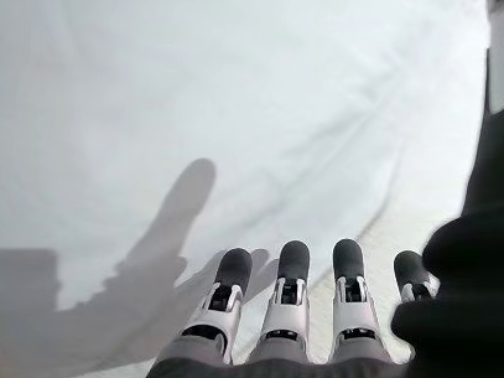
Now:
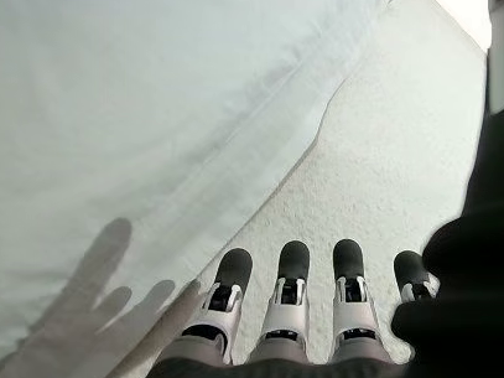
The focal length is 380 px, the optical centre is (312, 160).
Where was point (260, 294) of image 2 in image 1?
out of view
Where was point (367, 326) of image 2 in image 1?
on the gripper
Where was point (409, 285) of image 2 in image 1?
on the gripper
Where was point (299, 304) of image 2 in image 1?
on the gripper
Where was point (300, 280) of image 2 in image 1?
on the gripper
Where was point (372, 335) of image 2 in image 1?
on the gripper
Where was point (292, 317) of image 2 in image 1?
on the gripper
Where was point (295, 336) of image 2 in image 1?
on the gripper
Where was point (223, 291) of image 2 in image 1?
on the gripper
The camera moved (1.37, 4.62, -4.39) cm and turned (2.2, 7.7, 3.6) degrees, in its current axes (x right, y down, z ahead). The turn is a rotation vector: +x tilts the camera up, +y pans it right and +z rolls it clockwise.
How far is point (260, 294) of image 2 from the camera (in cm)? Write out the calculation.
Same point in image 1: out of view, so can't triangulate
Depth ≈ 24.3 cm
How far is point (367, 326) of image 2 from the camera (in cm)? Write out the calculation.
Same point in image 1: it moves with the camera, so can't triangulate
Depth ≈ 10.2 cm
